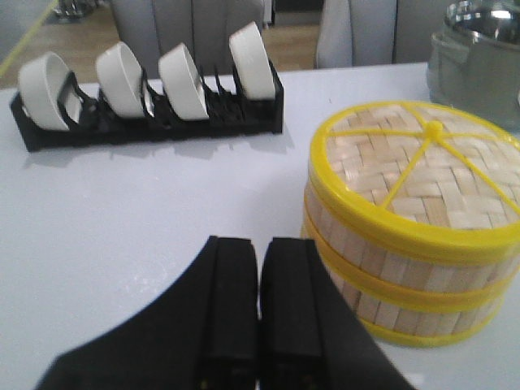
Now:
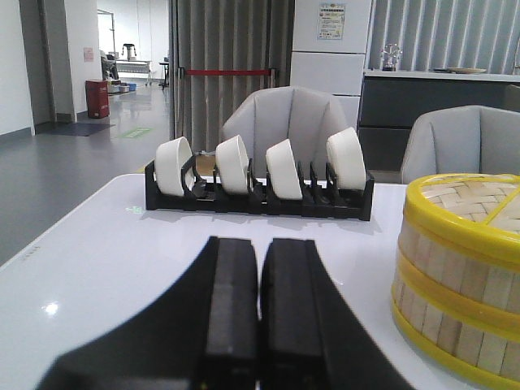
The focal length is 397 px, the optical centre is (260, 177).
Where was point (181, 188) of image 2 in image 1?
[63, 123]
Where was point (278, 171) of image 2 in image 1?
[175, 90]
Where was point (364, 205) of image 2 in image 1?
[275, 118]
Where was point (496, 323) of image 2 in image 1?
[391, 294]
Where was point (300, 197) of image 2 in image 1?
[206, 116]
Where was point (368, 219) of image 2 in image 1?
[281, 131]
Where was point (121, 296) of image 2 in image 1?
[11, 293]
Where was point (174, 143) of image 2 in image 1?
[38, 66]
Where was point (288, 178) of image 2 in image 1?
[189, 98]
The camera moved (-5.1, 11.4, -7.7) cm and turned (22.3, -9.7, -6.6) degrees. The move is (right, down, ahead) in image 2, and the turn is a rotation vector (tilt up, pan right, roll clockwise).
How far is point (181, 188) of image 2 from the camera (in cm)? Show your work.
In image 1: (63, 123)
Lens distortion: small
With the camera's turn undone = (63, 123) rotated by (-22.3, 9.7, 6.6) degrees = (138, 261)
Disparity in y = 261 - 188 = 73 px
Pixels from centre = 261 - 177 = 84 px
Depth = (focal length × move down - pixels from centre × move ahead) / disparity = (397 × 11.4 - 84 × (-7.7)) / 73 = (4525.8 - (-646.8)) / 73 = 5172.6 / 73 = 70.9 cm
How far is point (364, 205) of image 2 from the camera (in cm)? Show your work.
In image 1: (275, 118)
Lens distortion: small
With the camera's turn undone = (275, 118) rotated by (-22.3, 9.7, 6.6) degrees = (343, 282)
Disparity in y = 282 - 205 = 77 px
Pixels from centre = 282 - 177 = 105 px
Depth = (focal length × move down - pixels from centre × move ahead) / disparity = (397 × 11.4 - 105 × (-7.7)) / 77 = (4525.8 - (-808.5)) / 77 = 5334.3 / 77 = 69.3 cm
